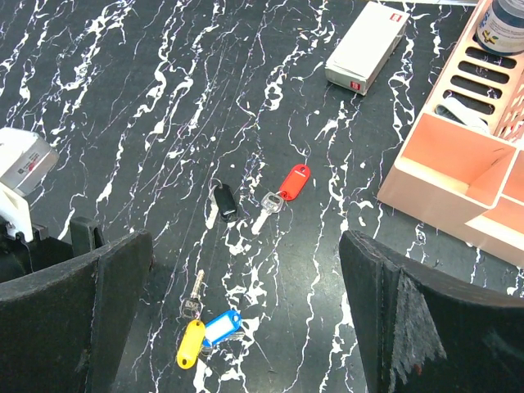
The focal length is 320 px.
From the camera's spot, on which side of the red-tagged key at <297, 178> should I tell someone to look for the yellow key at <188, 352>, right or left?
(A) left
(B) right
A

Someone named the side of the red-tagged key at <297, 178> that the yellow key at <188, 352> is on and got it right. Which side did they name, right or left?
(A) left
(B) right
A

